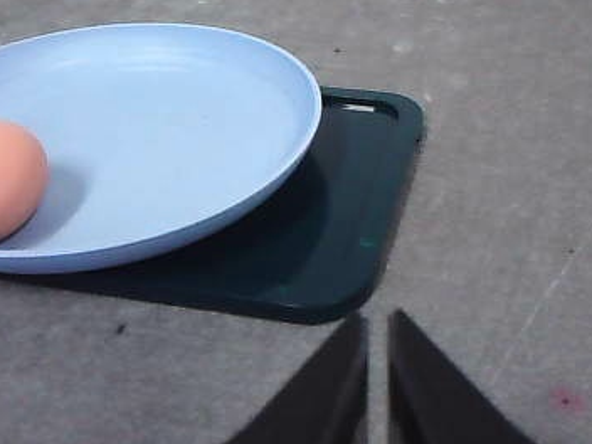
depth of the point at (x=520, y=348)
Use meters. 0.271 m
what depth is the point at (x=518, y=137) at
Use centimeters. 37.8 cm
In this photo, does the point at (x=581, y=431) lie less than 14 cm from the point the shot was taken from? No
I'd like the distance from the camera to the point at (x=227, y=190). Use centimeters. 33.9 cm
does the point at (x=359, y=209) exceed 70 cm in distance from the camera No
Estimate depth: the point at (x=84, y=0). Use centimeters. 54.4 cm
